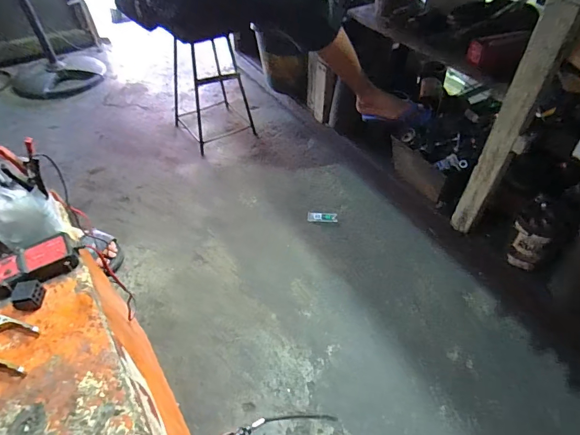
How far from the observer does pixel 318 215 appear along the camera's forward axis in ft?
4.267

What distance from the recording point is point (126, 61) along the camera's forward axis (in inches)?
85.13

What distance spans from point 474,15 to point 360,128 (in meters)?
0.526

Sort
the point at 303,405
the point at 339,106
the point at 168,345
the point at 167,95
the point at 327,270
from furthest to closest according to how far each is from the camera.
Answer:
the point at 167,95
the point at 339,106
the point at 327,270
the point at 168,345
the point at 303,405

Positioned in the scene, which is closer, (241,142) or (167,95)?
(241,142)

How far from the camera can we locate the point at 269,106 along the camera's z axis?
69.90 inches

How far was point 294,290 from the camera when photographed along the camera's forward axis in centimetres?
107.5

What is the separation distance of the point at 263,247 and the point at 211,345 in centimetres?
34.0

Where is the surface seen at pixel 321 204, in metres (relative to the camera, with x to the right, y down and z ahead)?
(0.119, -0.048, 1.348)

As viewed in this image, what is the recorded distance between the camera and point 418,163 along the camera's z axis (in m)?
1.196

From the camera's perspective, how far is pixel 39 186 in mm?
585

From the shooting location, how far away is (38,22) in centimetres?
181.9

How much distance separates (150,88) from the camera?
1963mm

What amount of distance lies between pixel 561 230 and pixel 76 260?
3.688ft

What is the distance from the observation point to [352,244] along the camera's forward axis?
47.24 inches

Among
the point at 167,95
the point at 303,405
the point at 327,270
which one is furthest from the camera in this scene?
the point at 167,95

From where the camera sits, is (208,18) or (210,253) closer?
(210,253)

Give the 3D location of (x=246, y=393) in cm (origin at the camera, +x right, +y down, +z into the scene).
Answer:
(-10.2, 42.4, 90.7)

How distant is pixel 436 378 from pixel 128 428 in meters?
0.740

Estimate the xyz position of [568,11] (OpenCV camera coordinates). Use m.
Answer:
(0.529, -0.391, 0.659)

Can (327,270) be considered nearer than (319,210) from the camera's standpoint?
Yes

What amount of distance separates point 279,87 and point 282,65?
0.151 m

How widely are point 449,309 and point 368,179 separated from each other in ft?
1.896
